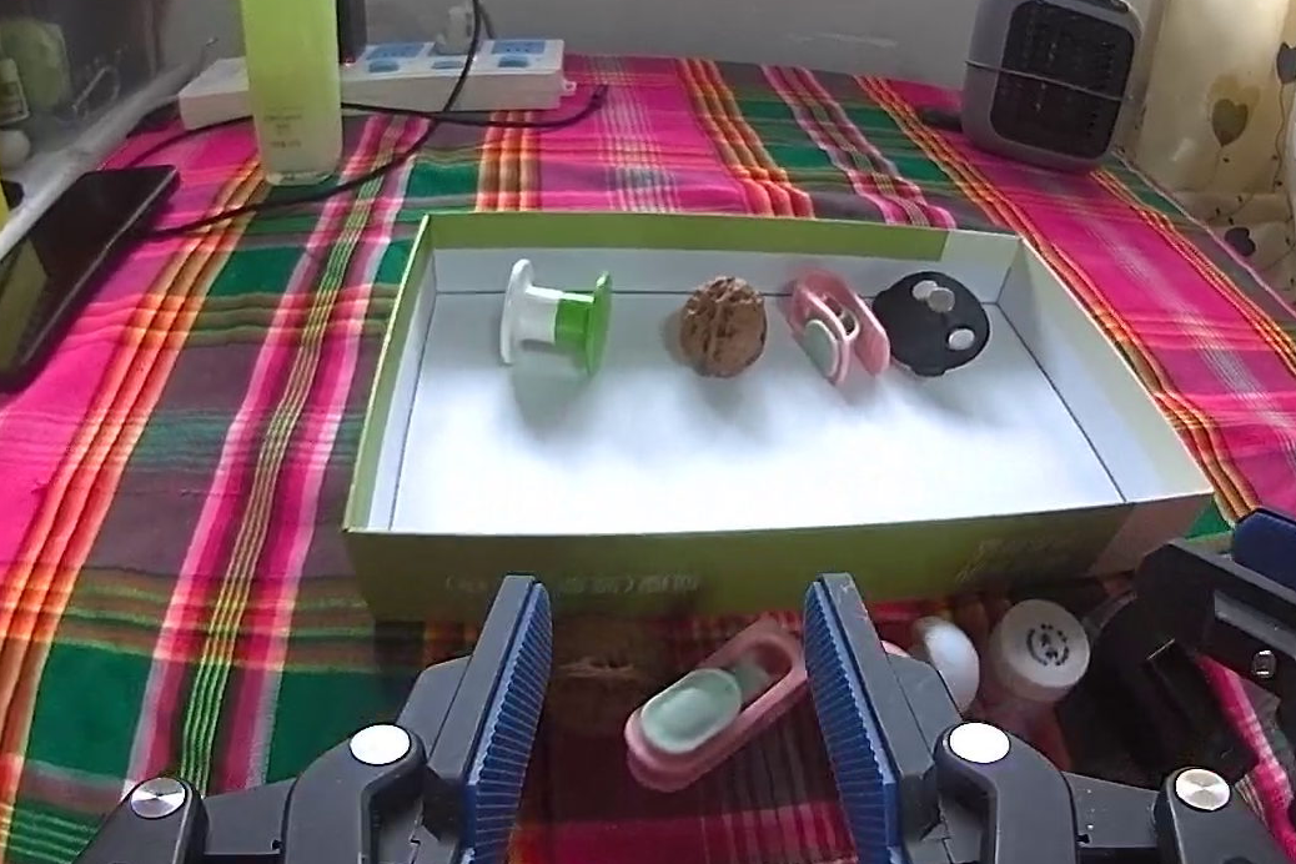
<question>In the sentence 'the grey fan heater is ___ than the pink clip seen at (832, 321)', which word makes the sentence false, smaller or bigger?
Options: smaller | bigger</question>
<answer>smaller</answer>
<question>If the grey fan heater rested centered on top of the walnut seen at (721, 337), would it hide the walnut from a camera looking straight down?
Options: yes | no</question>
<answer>yes</answer>
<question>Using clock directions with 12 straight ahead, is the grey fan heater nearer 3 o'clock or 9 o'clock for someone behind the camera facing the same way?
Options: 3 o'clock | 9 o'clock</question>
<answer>3 o'clock</answer>
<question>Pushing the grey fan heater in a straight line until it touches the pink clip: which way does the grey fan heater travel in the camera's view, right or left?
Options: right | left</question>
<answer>left</answer>
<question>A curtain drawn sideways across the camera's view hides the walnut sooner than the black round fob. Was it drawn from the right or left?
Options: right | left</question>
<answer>left</answer>
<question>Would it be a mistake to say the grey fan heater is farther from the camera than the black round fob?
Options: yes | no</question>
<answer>no</answer>
